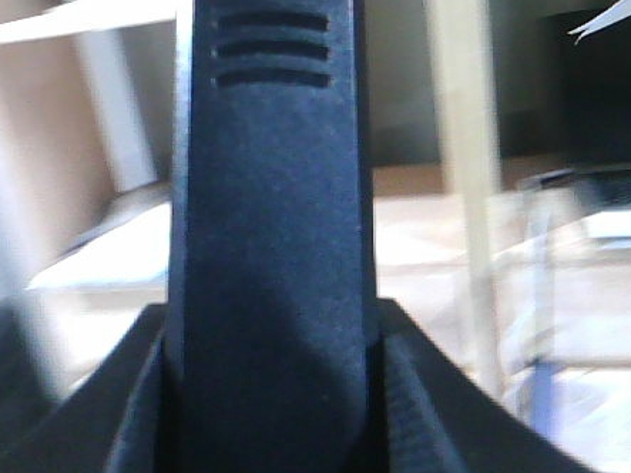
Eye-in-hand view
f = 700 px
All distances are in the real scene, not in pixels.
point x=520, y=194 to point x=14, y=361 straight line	84.6 centimeters.
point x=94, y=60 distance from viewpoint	104.9 centimeters.
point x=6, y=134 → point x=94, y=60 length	24.6 centimeters.
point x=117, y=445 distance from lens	7.7 centimeters.
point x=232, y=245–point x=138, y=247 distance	85.7 centimeters.
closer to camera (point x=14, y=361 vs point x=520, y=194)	Point x=520, y=194.
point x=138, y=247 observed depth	93.3 centimeters.
